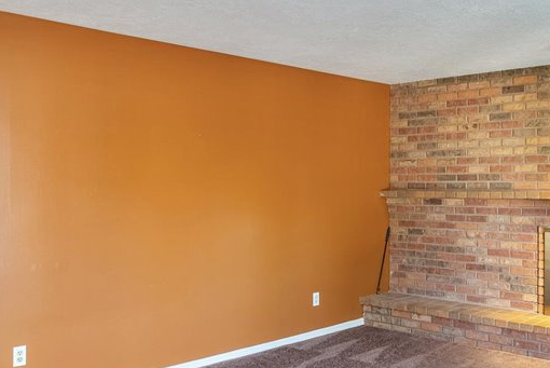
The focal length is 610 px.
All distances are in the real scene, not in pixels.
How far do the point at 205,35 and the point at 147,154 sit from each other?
2.87 feet

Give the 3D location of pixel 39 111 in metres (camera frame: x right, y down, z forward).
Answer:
(-1.34, -0.42, 3.77)

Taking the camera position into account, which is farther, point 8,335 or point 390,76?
point 390,76

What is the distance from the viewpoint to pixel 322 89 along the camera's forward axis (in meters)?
5.18

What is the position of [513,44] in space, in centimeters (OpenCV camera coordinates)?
(163, -95, 394)

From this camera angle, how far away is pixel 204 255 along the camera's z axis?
4.46 meters

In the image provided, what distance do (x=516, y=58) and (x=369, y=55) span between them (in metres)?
1.13

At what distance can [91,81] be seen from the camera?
3940 mm

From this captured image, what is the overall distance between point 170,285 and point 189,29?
171 cm

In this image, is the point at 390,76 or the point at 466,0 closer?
the point at 466,0

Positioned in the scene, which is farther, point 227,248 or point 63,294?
point 227,248

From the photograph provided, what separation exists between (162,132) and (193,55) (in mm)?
592

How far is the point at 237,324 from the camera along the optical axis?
15.3 ft

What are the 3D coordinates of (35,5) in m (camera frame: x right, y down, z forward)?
(-1.26, -0.96, 3.48)

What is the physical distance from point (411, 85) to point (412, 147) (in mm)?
583

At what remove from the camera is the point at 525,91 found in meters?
4.75

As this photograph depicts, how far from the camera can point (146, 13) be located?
3.53m

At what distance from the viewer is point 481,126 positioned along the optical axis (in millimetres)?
5061

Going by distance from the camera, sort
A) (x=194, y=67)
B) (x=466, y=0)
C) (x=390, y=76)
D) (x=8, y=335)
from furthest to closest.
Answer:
1. (x=390, y=76)
2. (x=194, y=67)
3. (x=8, y=335)
4. (x=466, y=0)

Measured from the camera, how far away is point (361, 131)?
5526 mm

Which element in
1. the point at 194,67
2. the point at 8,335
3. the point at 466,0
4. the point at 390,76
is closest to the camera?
the point at 466,0

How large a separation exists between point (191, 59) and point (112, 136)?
2.56 feet

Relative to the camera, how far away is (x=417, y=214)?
18.2 feet
